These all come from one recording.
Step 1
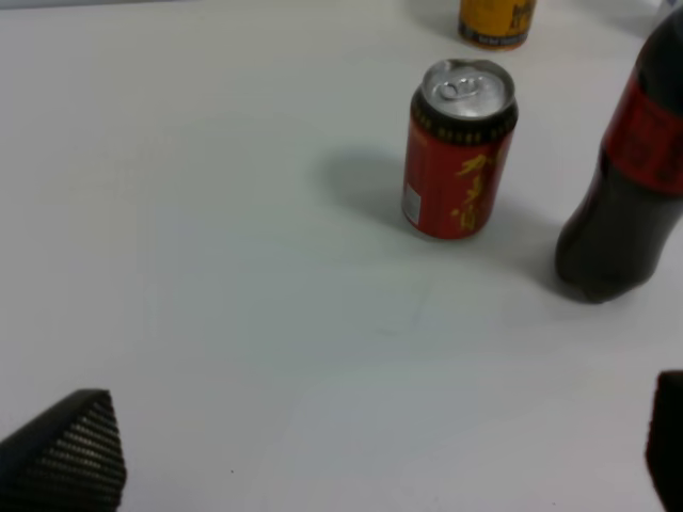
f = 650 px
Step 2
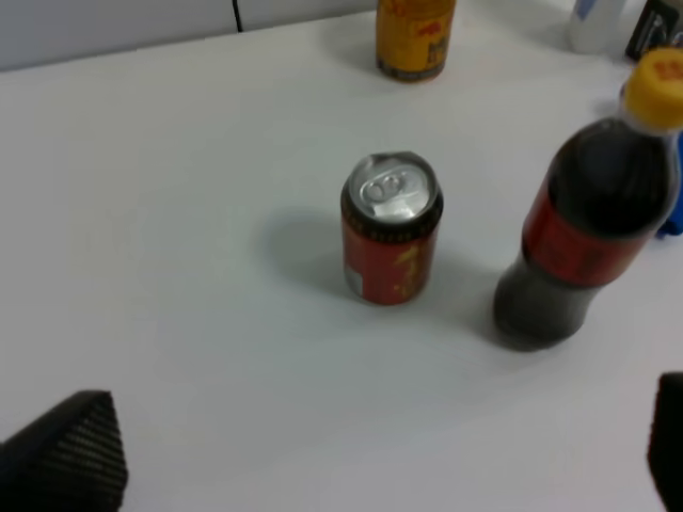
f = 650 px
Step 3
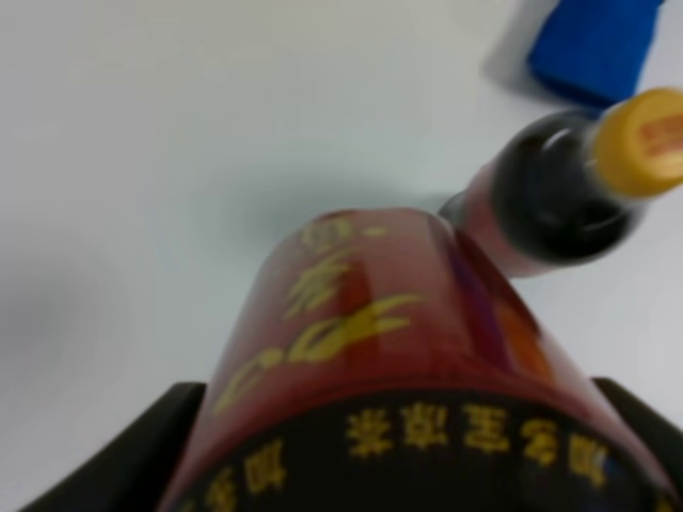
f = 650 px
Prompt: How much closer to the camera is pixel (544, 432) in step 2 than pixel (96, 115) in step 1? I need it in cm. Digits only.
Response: 13.8

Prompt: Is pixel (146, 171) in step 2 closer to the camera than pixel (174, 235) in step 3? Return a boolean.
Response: False

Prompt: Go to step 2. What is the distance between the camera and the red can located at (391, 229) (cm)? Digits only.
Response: 37.7

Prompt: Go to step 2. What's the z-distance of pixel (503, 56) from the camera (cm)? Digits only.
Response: 58.5

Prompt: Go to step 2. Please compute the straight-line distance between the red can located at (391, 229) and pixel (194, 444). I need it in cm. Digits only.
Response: 18.9

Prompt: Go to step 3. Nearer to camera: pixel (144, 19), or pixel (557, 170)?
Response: pixel (557, 170)

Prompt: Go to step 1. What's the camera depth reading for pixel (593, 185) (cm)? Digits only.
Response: 37.9

